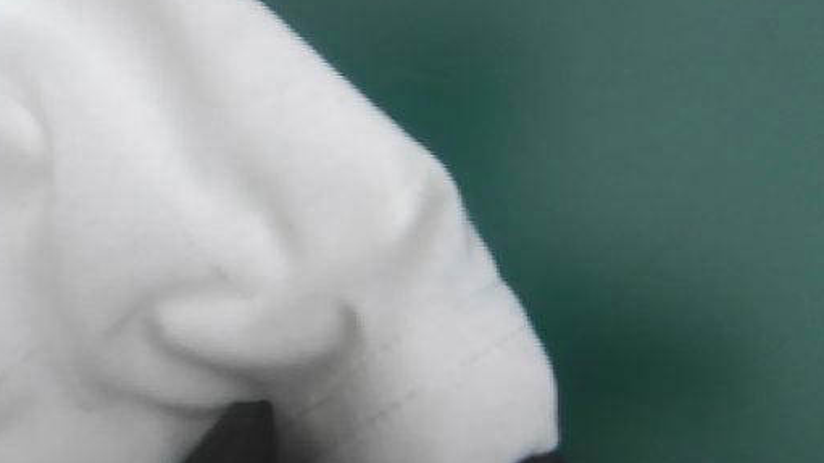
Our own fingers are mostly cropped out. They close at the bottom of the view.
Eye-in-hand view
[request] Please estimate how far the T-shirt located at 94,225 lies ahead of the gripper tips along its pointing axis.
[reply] 0.3 in ahead.
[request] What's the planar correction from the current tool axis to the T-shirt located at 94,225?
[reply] Move 1.6 in to the left and 1.4 in up.
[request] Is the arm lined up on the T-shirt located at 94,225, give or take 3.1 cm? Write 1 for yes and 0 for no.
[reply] 0
